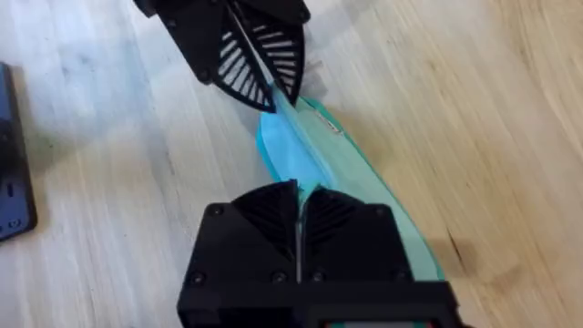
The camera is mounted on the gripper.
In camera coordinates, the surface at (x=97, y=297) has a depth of 322 mm.
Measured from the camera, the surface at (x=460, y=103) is 326 mm away.
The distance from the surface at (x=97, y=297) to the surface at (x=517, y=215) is 401 mm.
